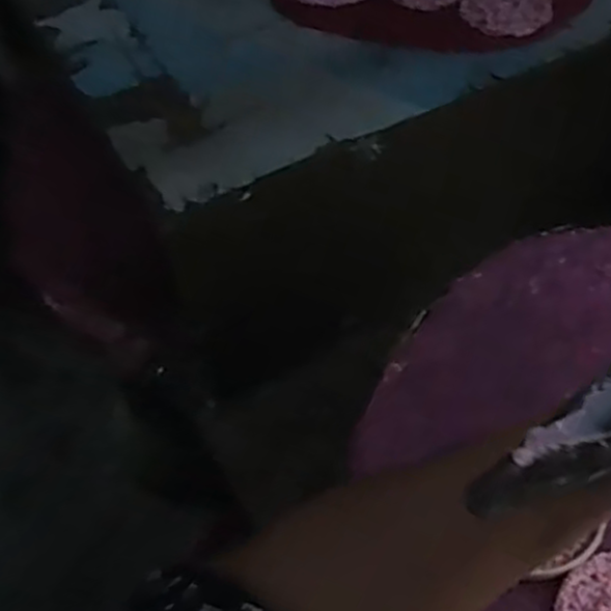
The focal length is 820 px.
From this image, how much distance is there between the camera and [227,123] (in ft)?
2.097

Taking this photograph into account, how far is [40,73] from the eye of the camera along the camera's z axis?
45.81 inches

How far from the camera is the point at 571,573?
1.395 ft

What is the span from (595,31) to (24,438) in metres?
1.217

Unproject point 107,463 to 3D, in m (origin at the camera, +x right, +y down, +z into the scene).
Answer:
(-0.331, 0.271, 1.518)

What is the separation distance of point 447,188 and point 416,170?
0.036 metres

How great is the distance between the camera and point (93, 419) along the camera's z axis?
1468mm

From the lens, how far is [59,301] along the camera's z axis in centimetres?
96.6

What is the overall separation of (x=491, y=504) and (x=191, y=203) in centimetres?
41.1

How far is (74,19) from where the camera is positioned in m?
0.732

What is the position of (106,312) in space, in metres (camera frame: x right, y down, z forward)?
(-0.191, 0.005, 0.861)

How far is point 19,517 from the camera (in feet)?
4.945

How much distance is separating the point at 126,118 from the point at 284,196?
0.135 m

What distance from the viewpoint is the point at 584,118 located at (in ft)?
2.294

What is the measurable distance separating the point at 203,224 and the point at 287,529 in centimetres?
29.6

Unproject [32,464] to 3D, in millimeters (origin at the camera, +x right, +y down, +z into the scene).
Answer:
(-450, 267, 1510)

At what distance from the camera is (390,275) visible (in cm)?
69.9

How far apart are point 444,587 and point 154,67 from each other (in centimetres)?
50.1
